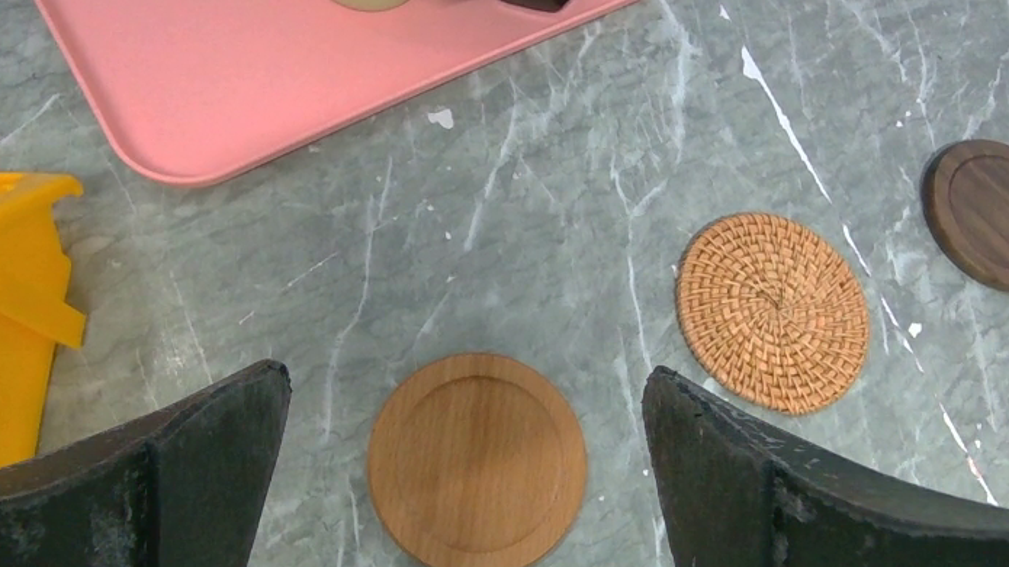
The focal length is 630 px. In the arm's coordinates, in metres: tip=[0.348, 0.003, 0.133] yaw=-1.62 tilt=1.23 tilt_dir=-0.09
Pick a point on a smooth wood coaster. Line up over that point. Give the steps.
Smooth wood coaster: at (478, 456)
Going straight down, the gripper lands at: (435, 434)
Offset right in the image: about 0.017 m
Offset up in the image: about -0.008 m
Image right, in the arm's axes = (cos(yaw), sin(yaw)) = (cos(-1.62), sin(-1.62)) = (-0.049, -0.999)
Image up, in the arm's axes = (-sin(yaw), cos(yaw)) = (0.999, -0.049)
Move = offset right * image right + offset up * image up = 0.017 * (-0.049, -0.999) + (-0.008) * (0.999, -0.049) = (-0.009, -0.017) m
New position = tip + move = (0.348, 0.003) + (-0.009, -0.017) = (0.339, -0.014) m
Length of the move = sqrt((-0.009)^2 + (-0.017)^2) = 0.019 m
Lined up to begin with (within 0.02 m)? 0.019 < 0.02, so yes
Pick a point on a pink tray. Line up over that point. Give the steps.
Pink tray: at (225, 67)
Going straight down, the gripper lands at: (435, 434)
Offset right in the image: about -0.106 m
Offset up in the image: about 0.167 m
Image right, in the arm's axes = (cos(yaw), sin(yaw)) = (cos(-1.62), sin(-1.62)) = (-0.049, -0.999)
Image up, in the arm's axes = (-sin(yaw), cos(yaw)) = (0.999, -0.049)
Move = offset right * image right + offset up * image up = -0.106 * (-0.049, -0.999) + 0.167 * (0.999, -0.049) = (0.172, 0.098) m
New position = tip + move = (0.348, 0.003) + (0.172, 0.098) = (0.520, 0.101) m
Length of the move = sqrt(0.172^2 + 0.098^2) = 0.198 m
Lined up to begin with (within 0.02 m)? 0.198 >= 0.02, so no
